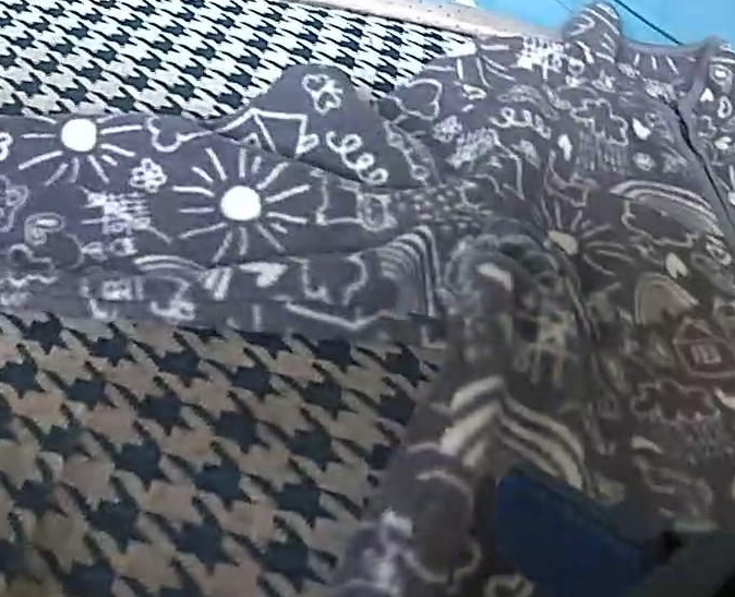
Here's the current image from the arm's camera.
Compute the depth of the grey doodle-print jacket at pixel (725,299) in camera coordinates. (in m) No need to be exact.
Estimated at 0.34 m.
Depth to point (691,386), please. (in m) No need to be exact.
It's roughly 0.29 m from the lens.
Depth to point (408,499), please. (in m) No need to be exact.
About 0.20 m from the camera.
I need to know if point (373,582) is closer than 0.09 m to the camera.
no
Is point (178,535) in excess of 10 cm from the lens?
yes
